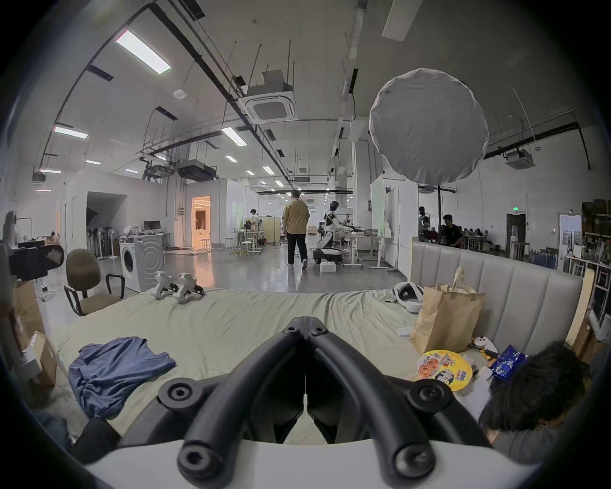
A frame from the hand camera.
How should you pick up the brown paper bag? Grip it gently near the top and lift it slowly upright so the paper doesn't tear and nothing spills out.
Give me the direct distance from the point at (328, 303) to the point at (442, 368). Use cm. 72.8 centimetres
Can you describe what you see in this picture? A black gripper is held over a bed with a pale green sheet, with a crumpled blue garment and a paper bag on it, in a large workshop-like room with people, equipment and a washing machine in the background.
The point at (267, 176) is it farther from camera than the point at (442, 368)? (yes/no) Yes
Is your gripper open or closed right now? Closed, or very nearly so
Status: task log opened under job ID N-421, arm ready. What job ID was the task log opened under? N-421
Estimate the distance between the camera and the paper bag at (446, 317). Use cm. 45.3 centimetres
